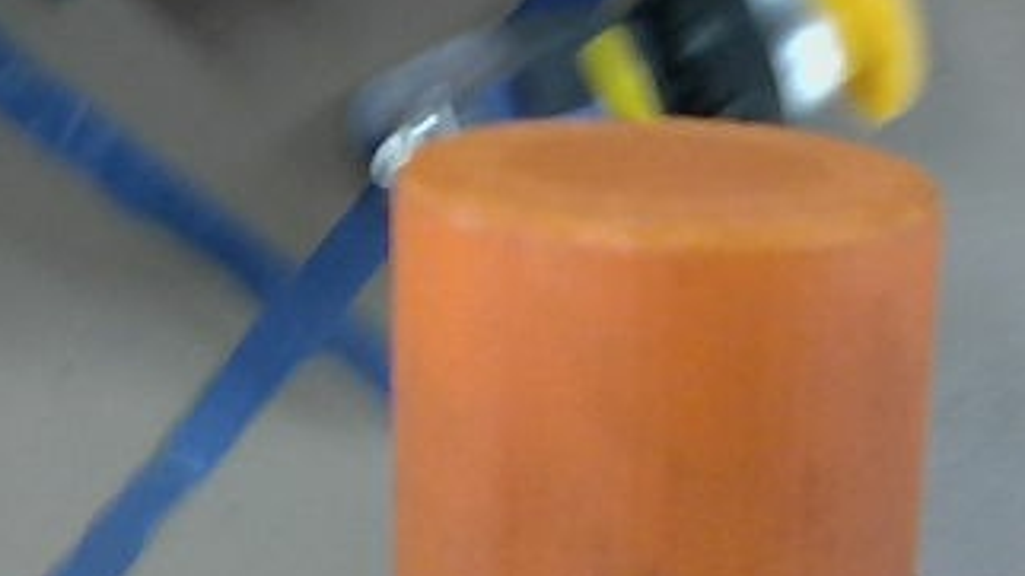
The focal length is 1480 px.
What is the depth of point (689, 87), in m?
0.200
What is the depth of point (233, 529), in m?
0.240
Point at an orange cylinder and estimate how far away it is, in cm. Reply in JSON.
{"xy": [666, 323], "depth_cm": 11.0}
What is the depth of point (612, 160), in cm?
13.2
